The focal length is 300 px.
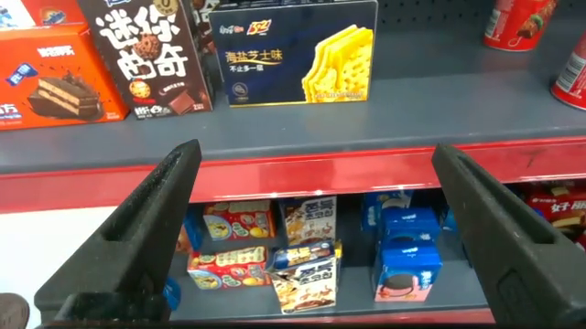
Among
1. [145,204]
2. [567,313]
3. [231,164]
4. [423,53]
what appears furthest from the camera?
[423,53]

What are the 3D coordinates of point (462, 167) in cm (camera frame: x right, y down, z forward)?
(5.9, 0.0, 10.4)

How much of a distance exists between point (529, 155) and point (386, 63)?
0.205 meters

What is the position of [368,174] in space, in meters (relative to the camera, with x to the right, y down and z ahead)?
(0.072, 0.007, 0.290)

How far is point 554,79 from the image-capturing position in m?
0.362

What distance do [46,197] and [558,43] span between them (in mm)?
679

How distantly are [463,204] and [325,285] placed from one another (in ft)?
1.513

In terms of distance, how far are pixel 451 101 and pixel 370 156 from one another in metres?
0.131

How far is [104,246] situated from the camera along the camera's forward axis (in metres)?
0.073

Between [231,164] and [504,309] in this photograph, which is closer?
[504,309]

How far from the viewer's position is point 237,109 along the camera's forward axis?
0.343 m

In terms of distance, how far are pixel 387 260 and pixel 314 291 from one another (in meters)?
0.138

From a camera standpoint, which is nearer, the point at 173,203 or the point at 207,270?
the point at 173,203

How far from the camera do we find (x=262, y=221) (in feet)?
2.086

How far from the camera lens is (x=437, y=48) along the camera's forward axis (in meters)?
0.439

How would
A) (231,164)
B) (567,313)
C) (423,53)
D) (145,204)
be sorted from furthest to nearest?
(423,53) → (231,164) → (145,204) → (567,313)

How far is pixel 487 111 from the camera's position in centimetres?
31.7

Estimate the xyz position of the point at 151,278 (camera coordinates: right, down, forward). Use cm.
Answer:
(-3.8, 3.0, 8.0)

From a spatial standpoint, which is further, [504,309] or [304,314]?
[304,314]

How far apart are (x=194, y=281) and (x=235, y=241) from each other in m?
0.116

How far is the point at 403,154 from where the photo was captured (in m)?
0.285

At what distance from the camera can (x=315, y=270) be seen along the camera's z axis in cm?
48.6

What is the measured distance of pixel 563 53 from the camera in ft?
1.347
